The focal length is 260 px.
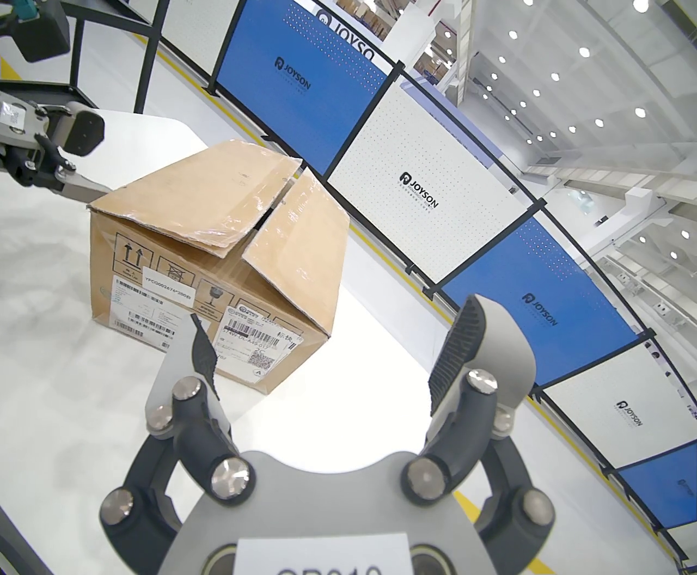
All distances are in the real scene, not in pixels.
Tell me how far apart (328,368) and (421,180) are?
2.145 metres

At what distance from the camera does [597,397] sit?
90.30 inches

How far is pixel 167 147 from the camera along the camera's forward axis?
22.01 inches

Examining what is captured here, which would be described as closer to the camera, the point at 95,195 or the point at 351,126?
the point at 95,195

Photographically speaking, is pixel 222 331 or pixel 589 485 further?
pixel 589 485

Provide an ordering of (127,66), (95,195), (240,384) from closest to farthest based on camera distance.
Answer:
(95,195) → (240,384) → (127,66)

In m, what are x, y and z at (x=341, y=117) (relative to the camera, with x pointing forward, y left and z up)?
(2.164, 0.002, 1.450)

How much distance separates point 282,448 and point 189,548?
12.82 inches

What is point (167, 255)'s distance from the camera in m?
0.224

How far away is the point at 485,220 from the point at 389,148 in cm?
101.4

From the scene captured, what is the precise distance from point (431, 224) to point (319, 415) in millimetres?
2235

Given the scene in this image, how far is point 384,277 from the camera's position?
6.364ft

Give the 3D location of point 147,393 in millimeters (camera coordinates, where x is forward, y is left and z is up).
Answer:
(282, 215, -117)

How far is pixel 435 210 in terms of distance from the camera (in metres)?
2.258

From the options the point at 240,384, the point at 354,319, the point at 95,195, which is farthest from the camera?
the point at 354,319

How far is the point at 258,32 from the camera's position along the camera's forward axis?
200.1 centimetres

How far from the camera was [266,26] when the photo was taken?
1.961 meters

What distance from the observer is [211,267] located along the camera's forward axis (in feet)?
0.780

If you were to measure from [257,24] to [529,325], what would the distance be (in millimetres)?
3507

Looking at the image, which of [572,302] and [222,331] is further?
[572,302]

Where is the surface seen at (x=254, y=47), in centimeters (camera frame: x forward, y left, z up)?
(206.9, 73.9, 204.4)

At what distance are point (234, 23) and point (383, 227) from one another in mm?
2171

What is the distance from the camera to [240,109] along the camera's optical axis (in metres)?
2.391
